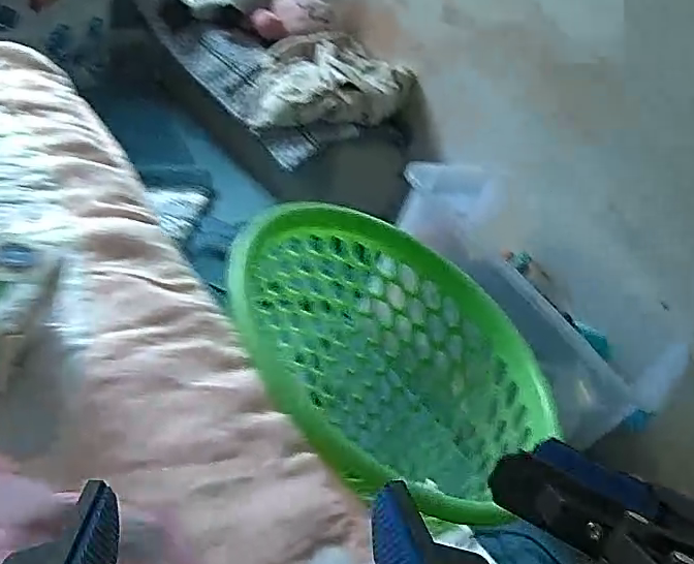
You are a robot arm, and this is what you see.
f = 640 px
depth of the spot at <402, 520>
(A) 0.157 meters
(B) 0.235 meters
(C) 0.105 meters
(C) 0.105 meters
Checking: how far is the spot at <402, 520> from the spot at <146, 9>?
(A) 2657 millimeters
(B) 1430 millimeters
(B) 1430 millimeters
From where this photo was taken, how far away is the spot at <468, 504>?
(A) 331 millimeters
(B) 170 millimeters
(A) 331 millimeters
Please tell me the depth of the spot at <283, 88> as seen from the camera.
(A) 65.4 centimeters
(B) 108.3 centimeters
(B) 108.3 centimeters
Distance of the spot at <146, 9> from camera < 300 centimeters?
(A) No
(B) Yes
(B) Yes
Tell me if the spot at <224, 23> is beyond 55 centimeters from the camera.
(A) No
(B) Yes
(B) Yes
